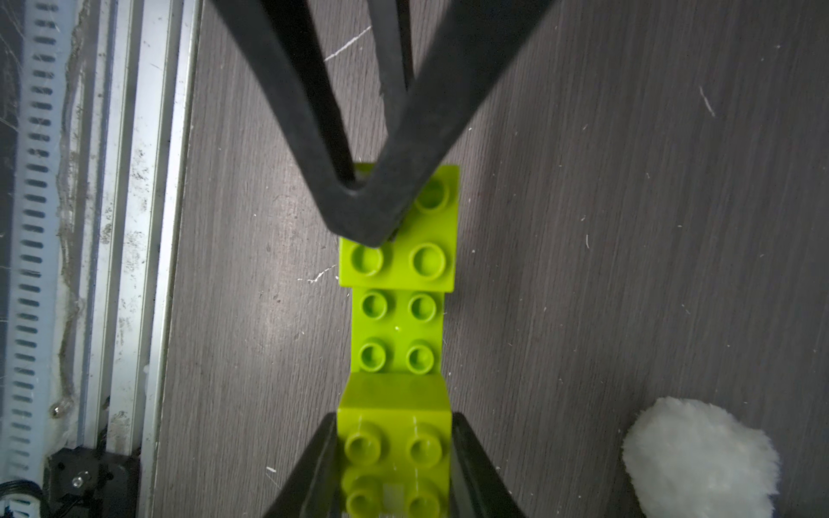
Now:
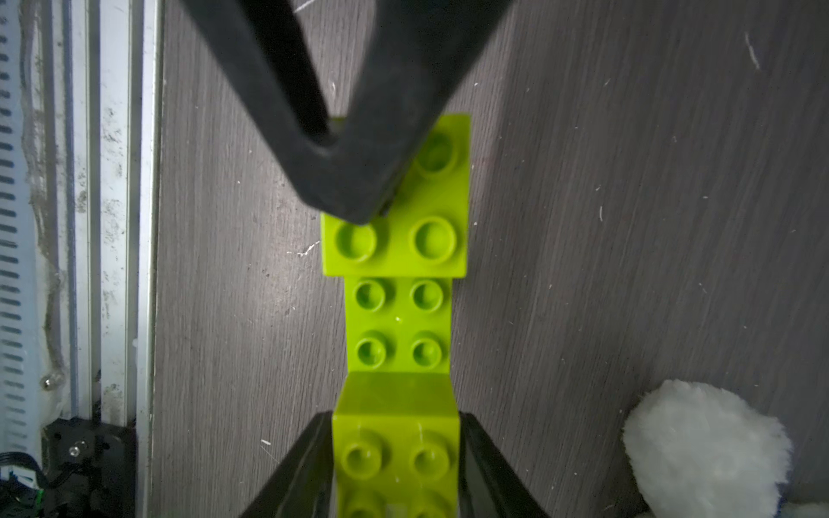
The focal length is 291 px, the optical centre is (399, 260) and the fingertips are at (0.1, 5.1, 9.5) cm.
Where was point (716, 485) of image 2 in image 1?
[712, 498]
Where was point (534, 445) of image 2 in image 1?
[538, 466]
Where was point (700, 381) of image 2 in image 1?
[690, 398]
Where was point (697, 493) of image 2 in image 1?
[695, 507]
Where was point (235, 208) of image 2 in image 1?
[250, 239]
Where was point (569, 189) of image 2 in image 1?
[557, 219]
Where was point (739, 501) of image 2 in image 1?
[734, 513]
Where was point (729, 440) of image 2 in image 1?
[720, 453]
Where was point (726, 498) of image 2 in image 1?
[722, 511]
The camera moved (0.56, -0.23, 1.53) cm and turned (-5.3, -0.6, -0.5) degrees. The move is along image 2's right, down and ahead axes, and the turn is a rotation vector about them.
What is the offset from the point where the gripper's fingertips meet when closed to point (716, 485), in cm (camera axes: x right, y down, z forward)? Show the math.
Match in image 1: (712, 498)
Lens distortion: small
With the camera's turn undone = (712, 498) rotated by (5.3, 0.6, 0.5) degrees = (695, 461)
Parallax in y = 461 - 485 = -24 px
Pixels from centre = 461 - 260 = 201 px
Depth = (focal length × move down - pixels from centre × move ahead) / parallax = (291 × (-0.23) - 201 × 1.53) / (-24) = (-66.93 - 307.53) / (-24) = -374.46 / (-24) = 15.6 cm
Right of the camera ≈ 17.1 cm
Down from the camera ≈ 11.3 cm
Offset = (right, down, depth) - fingertips = (17.1, 11.3, 15.6) - (0.1, 5.1, 9.5) = (17.0, 6.2, 6.1) cm
Between the fingers? no
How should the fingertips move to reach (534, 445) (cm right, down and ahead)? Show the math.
Match in image 1: (538, 466)
Lens distortion: small
With the camera's turn undone = (538, 466) rotated by (5.3, 0.6, 0.5) degrees = (532, 430)
Parallax in y = 430 - 445 = -15 px
Pixels from centre = 430 - 260 = 170 px
Depth = (focal length × move down - pixels from centre × move ahead) / parallax = (291 × (-0.23) - 170 × 1.53) / (-15) = (-66.93 - 260.1) / (-15) = -327.03 / (-15) = 21.8 cm
Right of the camera ≈ 10.2 cm
Down from the camera ≈ 12.9 cm
Offset = (right, down, depth) - fingertips = (10.2, 12.9, 21.8) - (0.1, 5.1, 9.5) = (10.1, 7.8, 12.3) cm
Between the fingers? no
